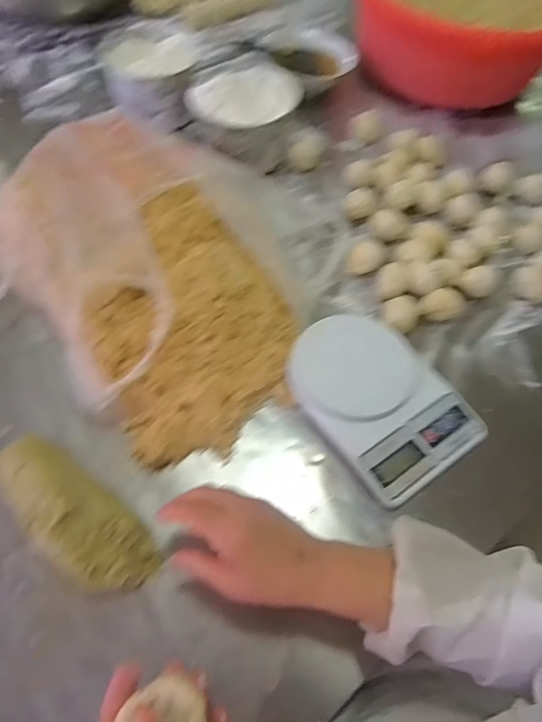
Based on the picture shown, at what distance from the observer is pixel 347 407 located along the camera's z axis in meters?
0.476

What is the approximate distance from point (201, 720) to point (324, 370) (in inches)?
13.27

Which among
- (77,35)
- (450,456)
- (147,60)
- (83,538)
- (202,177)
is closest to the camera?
(83,538)

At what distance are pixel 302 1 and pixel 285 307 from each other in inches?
30.51

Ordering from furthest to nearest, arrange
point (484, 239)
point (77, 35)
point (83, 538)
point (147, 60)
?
point (77, 35) > point (147, 60) > point (484, 239) > point (83, 538)

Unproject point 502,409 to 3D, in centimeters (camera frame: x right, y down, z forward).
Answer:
(28.8, 6.3, 55.0)

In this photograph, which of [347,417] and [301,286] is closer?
[347,417]

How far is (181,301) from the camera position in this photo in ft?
1.591

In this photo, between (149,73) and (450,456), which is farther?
(149,73)

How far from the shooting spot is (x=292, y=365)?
505mm

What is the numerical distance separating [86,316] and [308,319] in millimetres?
277

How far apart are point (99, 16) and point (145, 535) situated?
1063mm

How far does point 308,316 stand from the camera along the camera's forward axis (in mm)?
595

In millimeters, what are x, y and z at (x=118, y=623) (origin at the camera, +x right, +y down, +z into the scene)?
(-139, 242, 378)

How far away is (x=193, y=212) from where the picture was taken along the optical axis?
1.792 feet

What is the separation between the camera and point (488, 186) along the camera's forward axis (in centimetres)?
73.7

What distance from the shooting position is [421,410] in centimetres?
48.3

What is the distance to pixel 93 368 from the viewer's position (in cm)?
47.1

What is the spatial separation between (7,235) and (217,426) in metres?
0.322

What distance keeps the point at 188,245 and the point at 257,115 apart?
24.3cm

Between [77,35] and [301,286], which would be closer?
[301,286]

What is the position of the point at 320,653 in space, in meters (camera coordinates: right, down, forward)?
(0.045, 0.268, 0.379)

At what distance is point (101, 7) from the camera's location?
0.961 metres
